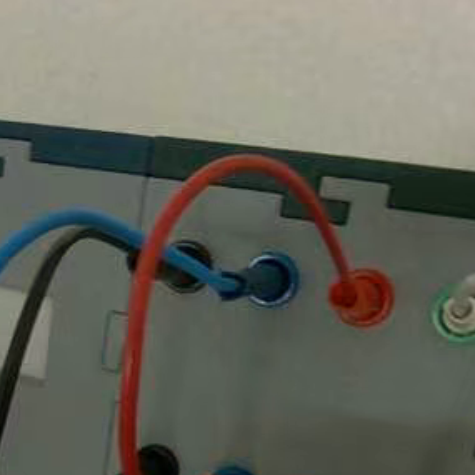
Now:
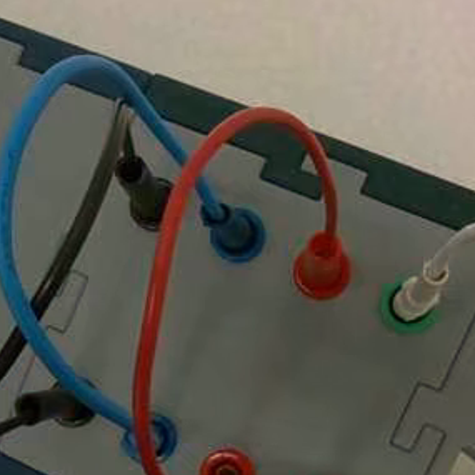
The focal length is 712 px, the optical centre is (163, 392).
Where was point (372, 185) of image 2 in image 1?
[399, 198]
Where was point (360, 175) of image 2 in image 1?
[384, 189]
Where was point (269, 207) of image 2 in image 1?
[296, 244]
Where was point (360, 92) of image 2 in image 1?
[393, 53]
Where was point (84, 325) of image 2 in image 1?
[147, 395]
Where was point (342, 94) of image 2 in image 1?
[374, 60]
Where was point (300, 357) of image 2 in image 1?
[361, 387]
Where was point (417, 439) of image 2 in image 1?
out of view
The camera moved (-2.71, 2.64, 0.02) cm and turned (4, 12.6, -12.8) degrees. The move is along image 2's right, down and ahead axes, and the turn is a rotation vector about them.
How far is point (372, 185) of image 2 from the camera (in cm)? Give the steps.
Same point in image 1: (399, 198)
Lens distortion: small
Without the rotation = (399, 198) rotated by (-4, -12.6, 12.8) degrees = (262, 295)
Parallax in x = 262 − 372 = -110 px
Pixels from centre = 262 − 163 = 99 px
Depth = (focal length × move right − pixels from centre × move ahead) ÷ parallax = (712 × (-2.71) − 99 × 0.02) ÷ (-110) = (-1929.52 − 1.98) ÷ (-110) = -1931.5 ÷ (-110) = 17.6 cm
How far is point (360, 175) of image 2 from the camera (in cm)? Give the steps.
Same point in image 1: (384, 189)
Lens distortion: small
Without the rotation = (384, 189) rotated by (-4, -12.6, 12.8) degrees = (251, 283)
Parallax in x = 251 − 360 = -109 px
Pixels from centre = 251 − 163 = 88 px
Depth = (focal length × move right − pixels from centre × move ahead) ÷ parallax = (712 × (-2.71) − 88 × 0.02) ÷ (-109) = (-1929.52 − 1.76) ÷ (-109) = -1931.28 ÷ (-109) = 17.7 cm
